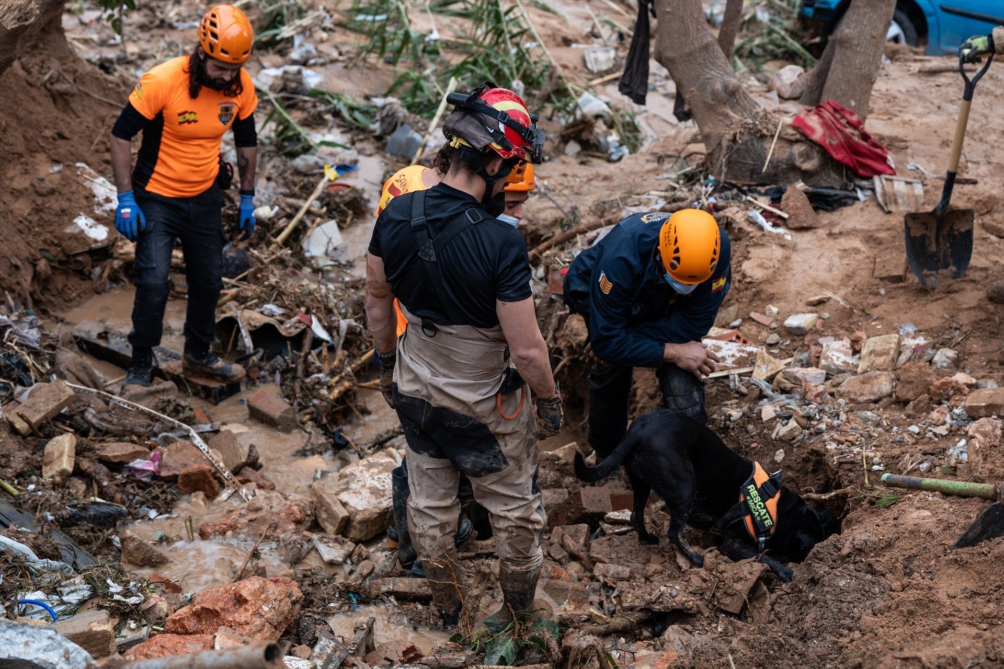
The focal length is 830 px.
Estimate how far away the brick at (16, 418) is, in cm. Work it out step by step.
Opposite edges: (9, 402), (24, 436)
Physical span ≈ 20.5 cm
Span in pixels = √((24 − 9)² + (436 − 402)²) = 37 px
Depth = focal length × physical span / span in pixels = 830 × 20.5 / 37 = 459.9 cm
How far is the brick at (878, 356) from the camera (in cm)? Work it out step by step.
Opposite edges: (860, 354), (898, 354)
Physical span ≈ 23.2 cm
Span in pixels = 898 − 860 = 38 px
Depth = focal length × physical span / span in pixels = 830 × 23.2 / 38 = 506.7 cm
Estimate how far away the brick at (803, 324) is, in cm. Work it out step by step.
Opposite edges: (783, 324), (819, 320)
Physical span ≈ 23.9 cm
Span in pixels = √((819 − 783)² + (324 − 320)²) = 36 px
Depth = focal length × physical span / span in pixels = 830 × 23.9 / 36 = 551.0 cm
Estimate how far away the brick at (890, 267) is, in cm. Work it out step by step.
Opposite edges: (874, 267), (907, 267)
Physical span ≈ 23.9 cm
Span in pixels = 907 − 874 = 33 px
Depth = focal length × physical span / span in pixels = 830 × 23.9 / 33 = 601.1 cm
